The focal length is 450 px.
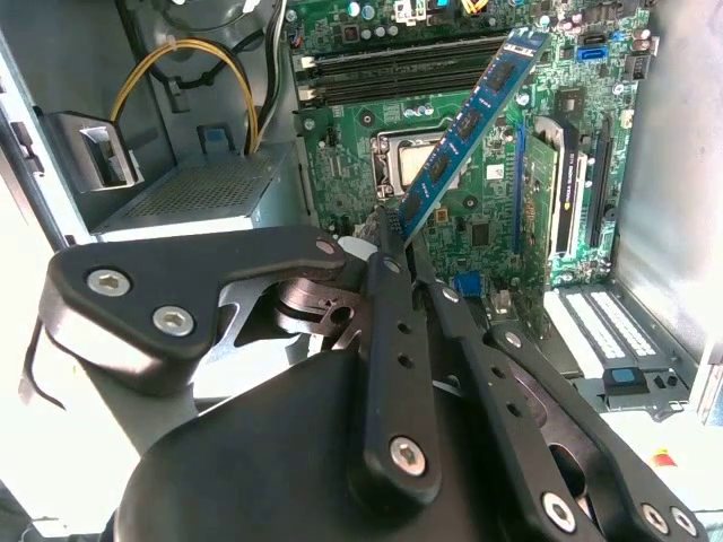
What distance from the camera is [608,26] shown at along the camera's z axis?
0.964 feet

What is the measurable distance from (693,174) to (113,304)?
0.32 meters

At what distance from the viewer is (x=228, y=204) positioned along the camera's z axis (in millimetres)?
236

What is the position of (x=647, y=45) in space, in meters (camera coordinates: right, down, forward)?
(0.188, -0.145, 0.290)

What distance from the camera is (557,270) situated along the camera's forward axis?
1.276 ft

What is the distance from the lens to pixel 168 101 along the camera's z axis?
33.7 cm

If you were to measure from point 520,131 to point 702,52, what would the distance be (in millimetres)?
109

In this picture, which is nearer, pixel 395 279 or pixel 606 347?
pixel 395 279

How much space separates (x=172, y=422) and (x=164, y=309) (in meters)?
0.02

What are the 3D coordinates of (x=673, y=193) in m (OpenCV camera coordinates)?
(0.208, -0.049, 0.293)

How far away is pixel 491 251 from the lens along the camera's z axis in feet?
1.25

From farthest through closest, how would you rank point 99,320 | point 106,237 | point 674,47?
1. point 674,47
2. point 106,237
3. point 99,320

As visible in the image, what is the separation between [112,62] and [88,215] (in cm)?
12.2

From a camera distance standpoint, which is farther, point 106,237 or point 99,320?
point 106,237

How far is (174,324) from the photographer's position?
73 millimetres

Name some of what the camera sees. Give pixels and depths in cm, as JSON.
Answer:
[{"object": "ram", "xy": [469, 123], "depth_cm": 15.4}, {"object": "upright card", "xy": [559, 193], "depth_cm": 28.1}]

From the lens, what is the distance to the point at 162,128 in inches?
13.46

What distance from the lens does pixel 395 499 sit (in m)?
0.06
